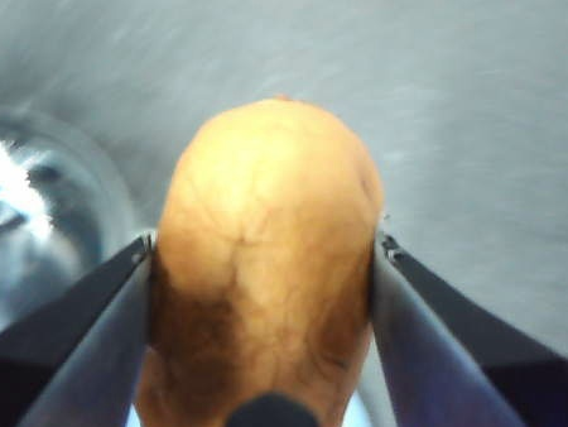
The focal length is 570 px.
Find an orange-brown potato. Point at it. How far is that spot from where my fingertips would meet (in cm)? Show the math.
Where the fingertips would meet: pixel (262, 248), depth ≈ 13.4 cm
Orange-brown potato: pixel (265, 253), depth ≈ 10.6 cm
Ahead = object depth − fingertip depth = 10.6 − 13.4 = -2.8 cm
Right of the fingertips ≈ 0.1 cm
Down from the fingertips ≈ -0.5 cm
Straight-line distance = √(ahead² + right² + down²) = √((-2.8)² + 0.1² + (-0.5)²) = 2.8 cm
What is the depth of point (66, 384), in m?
0.081
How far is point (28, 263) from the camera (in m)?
0.501
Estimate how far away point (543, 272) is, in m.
0.518
